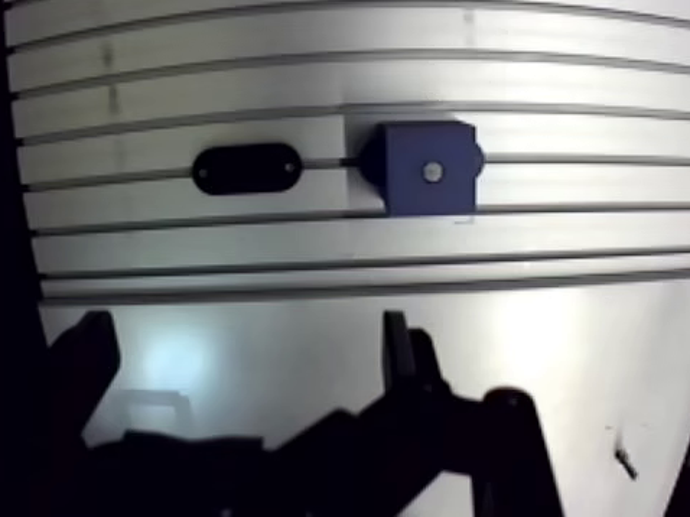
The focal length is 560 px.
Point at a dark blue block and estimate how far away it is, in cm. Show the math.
Pixel: (423, 159)
Edges: (421, 122), (421, 214)
Span in the image = 214 - 122 = 92 px
Real span: about 7.6 cm
Depth = focal length * real span / span in the image = 560 * 7.6 / 92 = 46.3 cm
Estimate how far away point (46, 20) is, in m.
0.46
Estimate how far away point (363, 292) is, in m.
0.55
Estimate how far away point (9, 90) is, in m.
0.48
